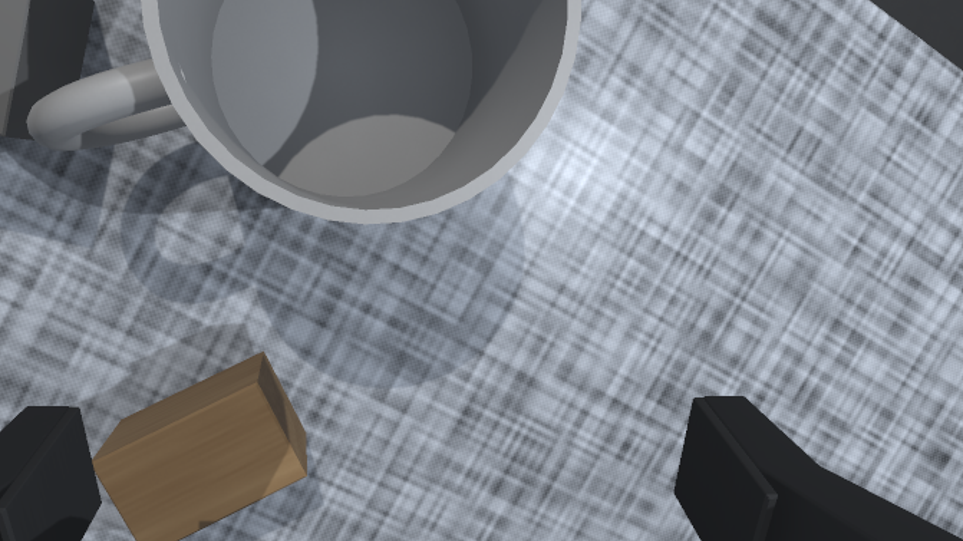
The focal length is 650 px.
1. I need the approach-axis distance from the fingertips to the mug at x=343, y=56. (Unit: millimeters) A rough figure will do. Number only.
128
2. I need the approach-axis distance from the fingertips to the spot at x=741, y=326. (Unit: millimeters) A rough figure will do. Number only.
126
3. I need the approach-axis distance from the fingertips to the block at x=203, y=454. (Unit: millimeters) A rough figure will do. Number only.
64
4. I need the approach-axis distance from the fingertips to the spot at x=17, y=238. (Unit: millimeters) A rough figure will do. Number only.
105
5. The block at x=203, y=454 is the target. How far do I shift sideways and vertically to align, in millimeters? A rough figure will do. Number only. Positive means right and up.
[-53, -52]
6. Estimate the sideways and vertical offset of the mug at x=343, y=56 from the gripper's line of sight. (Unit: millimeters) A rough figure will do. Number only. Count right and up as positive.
[-13, 49]
